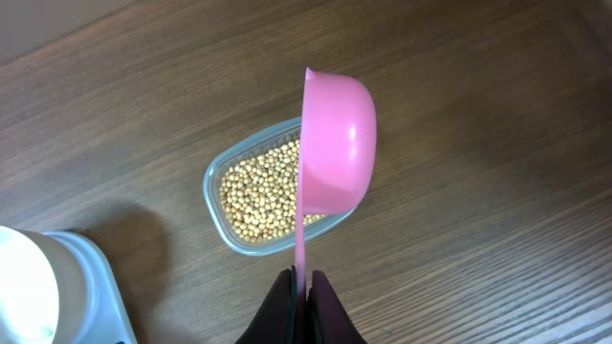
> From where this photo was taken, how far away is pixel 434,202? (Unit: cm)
Approximately 37.7 cm.
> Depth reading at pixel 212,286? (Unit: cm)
Approximately 37.8 cm.
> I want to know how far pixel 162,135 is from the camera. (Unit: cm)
I'd say 41.4 cm.
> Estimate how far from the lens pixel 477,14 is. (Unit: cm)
Roughly 41.3 cm from the viewpoint.
